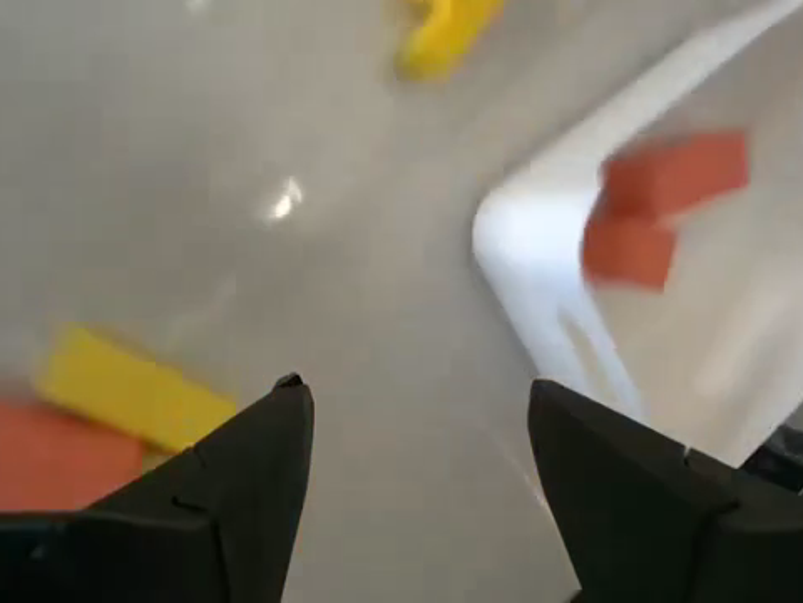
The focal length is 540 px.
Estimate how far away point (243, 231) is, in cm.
20.6
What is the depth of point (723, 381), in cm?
24.8
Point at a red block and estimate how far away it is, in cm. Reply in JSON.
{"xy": [2, 456], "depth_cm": 16.5}
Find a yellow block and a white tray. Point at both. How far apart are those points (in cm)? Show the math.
Yellow block: at (136, 389), depth: about 19.2 cm
White tray: at (537, 287), depth: about 20.3 cm
Offset in the image plane: about 15.0 cm
Depth offset = 20.3 - 19.2 = 1.1 cm
Straight-line distance = sqrt(offset in the image plane^2 + depth offset^2) = sqrt(15.0^2 + 1.1^2) = 15.0 cm
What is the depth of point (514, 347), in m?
0.27
